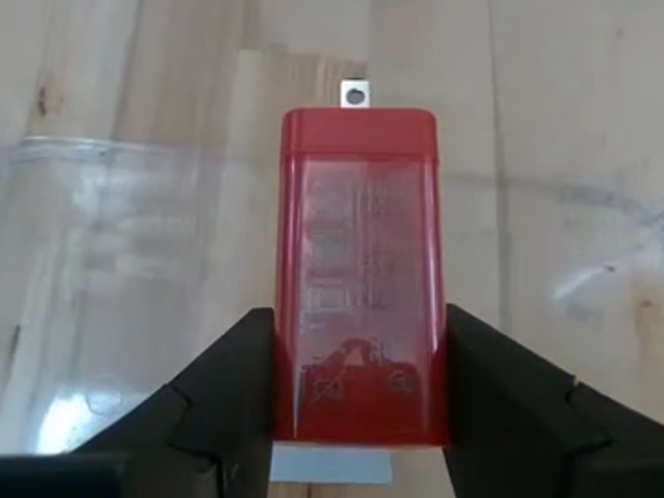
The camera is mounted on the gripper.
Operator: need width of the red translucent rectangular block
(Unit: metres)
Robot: about 0.027 m
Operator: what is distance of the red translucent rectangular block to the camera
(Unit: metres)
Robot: about 0.097 m
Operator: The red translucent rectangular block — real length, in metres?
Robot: about 0.057 m
